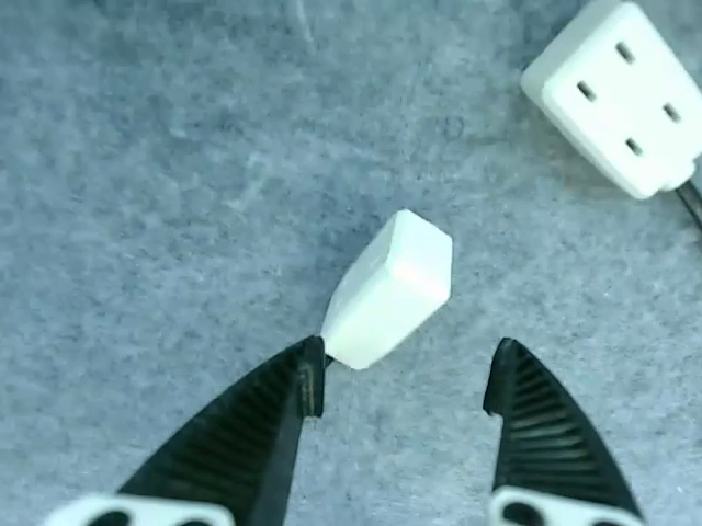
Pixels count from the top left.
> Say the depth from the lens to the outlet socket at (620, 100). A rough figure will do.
The camera is separated from the outlet socket at (620, 100) by 13 cm.
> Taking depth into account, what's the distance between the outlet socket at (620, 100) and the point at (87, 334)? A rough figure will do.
The point at (87, 334) lies at a distance from the outlet socket at (620, 100) of about 19 cm.
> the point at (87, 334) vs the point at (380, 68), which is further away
Of the point at (87, 334) and the point at (380, 68), the camera is farther from the point at (87, 334).
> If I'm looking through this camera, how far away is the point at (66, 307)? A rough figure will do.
The depth of the point at (66, 307) is 17 cm.
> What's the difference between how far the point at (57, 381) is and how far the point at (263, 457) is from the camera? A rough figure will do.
The depth of the point at (57, 381) minus the depth of the point at (263, 457) comes out to 10 cm.
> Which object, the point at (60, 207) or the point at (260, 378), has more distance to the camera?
Between the point at (60, 207) and the point at (260, 378), the greater distance from the camera belongs to the point at (60, 207).
